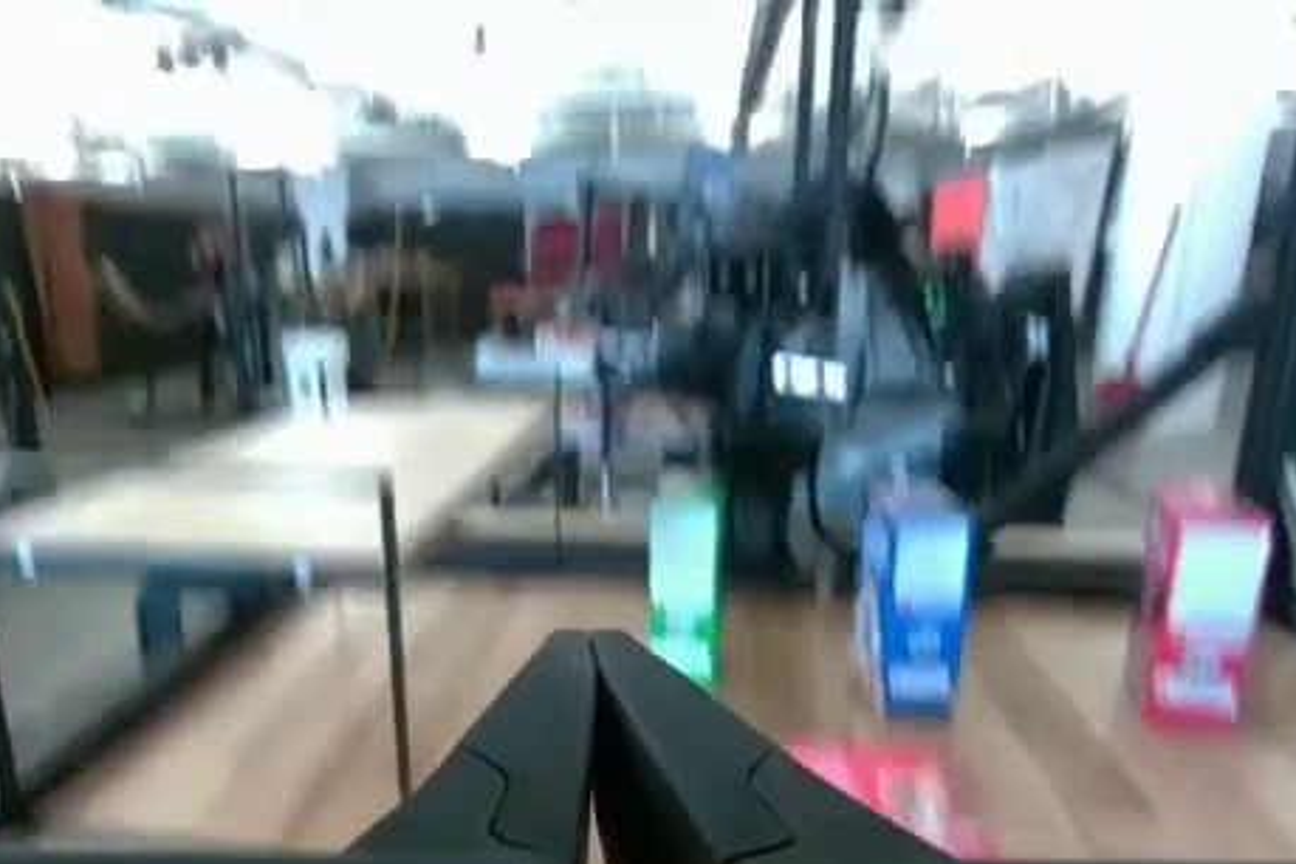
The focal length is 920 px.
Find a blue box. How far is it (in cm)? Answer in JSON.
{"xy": [919, 537], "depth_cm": 51.3}
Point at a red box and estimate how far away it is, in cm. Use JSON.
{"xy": [1195, 625], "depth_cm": 50.0}
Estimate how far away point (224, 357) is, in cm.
447.9
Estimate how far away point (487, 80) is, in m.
3.973
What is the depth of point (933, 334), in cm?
177.5
